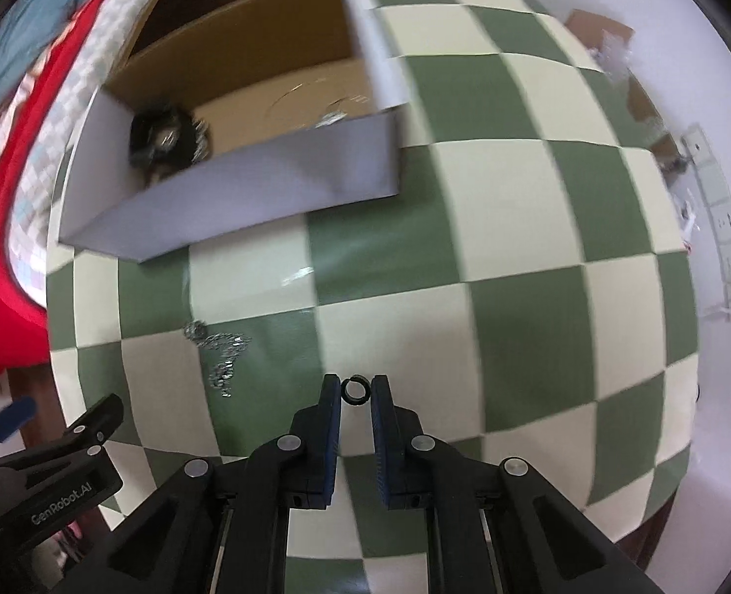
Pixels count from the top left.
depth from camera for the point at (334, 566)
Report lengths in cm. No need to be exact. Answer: 13cm
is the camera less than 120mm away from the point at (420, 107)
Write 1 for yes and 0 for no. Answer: 0
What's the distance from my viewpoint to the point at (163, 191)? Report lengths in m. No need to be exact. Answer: 0.10m
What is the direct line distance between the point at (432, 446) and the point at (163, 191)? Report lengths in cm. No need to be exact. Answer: 14cm
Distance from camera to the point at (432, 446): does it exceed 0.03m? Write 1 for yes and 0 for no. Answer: 1
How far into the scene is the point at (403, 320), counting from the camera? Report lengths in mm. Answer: 140mm
